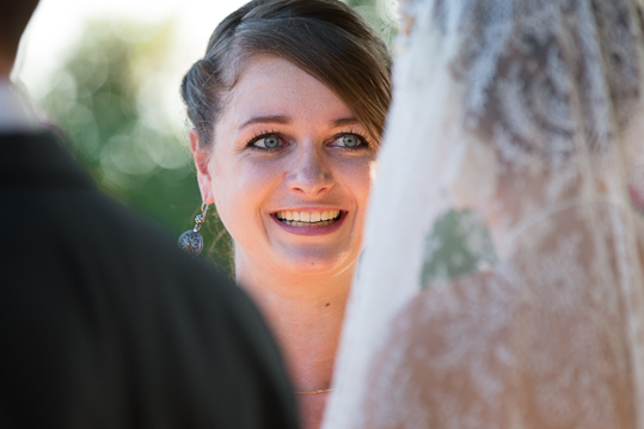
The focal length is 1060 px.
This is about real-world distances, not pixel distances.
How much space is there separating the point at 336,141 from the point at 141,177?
21.9 ft

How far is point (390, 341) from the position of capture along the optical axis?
1.97m

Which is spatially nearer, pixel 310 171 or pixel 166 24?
pixel 310 171

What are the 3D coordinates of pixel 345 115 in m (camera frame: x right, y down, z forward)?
(0.07, -0.31, 3.29)

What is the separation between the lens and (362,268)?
211cm

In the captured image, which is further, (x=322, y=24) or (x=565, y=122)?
(x=322, y=24)

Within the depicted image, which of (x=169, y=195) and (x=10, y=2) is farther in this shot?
(x=169, y=195)

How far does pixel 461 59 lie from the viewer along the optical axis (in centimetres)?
205

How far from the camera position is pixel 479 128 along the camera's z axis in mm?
2010

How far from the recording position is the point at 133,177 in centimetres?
985

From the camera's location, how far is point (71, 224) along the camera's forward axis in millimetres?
1284

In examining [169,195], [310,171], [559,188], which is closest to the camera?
[559,188]

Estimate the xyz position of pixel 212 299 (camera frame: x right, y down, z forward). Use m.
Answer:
(-0.14, 0.11, 1.40)

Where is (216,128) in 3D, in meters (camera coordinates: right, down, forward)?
(-0.34, -0.28, 3.49)

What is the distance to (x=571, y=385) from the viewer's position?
191cm

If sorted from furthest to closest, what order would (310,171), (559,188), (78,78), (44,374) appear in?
(78,78) → (310,171) → (559,188) → (44,374)

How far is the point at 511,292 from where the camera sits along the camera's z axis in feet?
6.30

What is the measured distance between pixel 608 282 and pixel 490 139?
0.34 meters

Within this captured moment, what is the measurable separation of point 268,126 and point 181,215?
5846 millimetres

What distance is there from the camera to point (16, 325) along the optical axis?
119cm

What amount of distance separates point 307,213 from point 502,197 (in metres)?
1.40

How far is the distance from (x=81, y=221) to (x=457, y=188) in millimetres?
896

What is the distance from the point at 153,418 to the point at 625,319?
102 cm
